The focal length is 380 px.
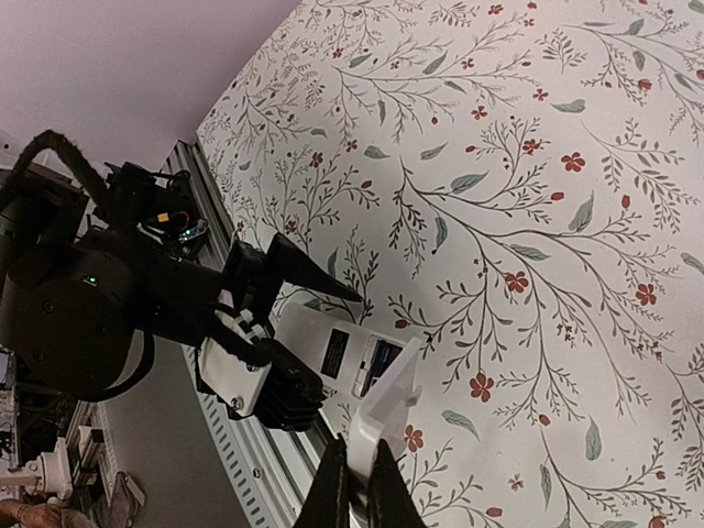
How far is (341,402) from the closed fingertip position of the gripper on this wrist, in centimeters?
20.6

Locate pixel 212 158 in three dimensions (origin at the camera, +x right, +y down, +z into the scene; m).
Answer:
(-0.219, -0.160, 0.543)

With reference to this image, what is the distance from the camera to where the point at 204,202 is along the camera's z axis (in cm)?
51.9

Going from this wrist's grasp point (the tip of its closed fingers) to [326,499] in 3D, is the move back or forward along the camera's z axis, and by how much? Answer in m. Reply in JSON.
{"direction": "back", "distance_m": 0.028}

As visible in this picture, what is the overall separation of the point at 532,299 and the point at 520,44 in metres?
0.23

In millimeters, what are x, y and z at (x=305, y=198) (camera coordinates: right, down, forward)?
(-50, -65, 382)

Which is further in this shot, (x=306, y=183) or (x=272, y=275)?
(x=306, y=183)

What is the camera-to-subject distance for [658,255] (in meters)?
0.18

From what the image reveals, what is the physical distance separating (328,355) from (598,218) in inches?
8.76

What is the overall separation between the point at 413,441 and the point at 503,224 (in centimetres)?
16.7

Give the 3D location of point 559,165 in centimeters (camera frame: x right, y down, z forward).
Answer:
(14.7, -6.9, 23.4)

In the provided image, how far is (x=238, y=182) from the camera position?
0.47 meters

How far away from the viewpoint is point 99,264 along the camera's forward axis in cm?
15.4

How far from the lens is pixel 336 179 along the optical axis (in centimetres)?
36.3

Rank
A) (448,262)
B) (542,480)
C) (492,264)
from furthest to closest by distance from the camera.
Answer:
(448,262) → (492,264) → (542,480)

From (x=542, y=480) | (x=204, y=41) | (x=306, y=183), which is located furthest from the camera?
(x=204, y=41)

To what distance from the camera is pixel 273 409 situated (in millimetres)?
173

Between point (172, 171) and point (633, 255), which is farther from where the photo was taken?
point (172, 171)

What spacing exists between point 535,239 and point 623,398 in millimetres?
120

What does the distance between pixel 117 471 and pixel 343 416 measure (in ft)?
1.78

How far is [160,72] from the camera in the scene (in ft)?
1.85

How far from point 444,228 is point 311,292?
0.444ft

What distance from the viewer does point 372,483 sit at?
0.07m

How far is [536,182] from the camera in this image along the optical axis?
0.796 ft

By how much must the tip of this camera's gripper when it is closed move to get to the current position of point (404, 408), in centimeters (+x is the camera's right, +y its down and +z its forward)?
(1.3, -1.2, 0.4)

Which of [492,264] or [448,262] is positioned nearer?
[492,264]

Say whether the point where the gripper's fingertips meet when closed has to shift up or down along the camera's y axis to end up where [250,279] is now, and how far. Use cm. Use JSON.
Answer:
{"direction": "up", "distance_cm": 4.1}
